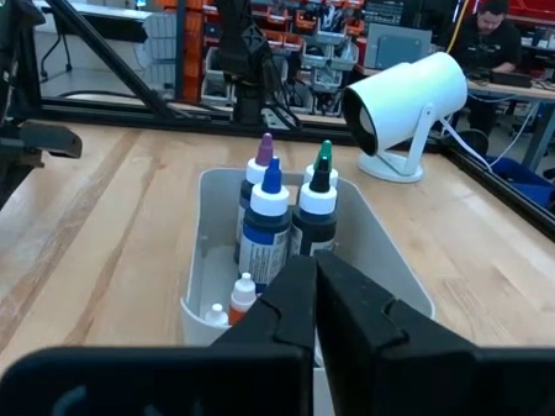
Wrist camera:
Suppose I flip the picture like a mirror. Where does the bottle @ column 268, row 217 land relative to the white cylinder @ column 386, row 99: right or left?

Right.

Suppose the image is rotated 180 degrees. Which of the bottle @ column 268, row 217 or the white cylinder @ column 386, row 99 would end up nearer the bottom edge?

The white cylinder.

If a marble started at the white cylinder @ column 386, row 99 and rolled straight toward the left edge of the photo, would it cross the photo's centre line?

Yes.

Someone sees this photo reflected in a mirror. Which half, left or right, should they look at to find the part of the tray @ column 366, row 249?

Left.

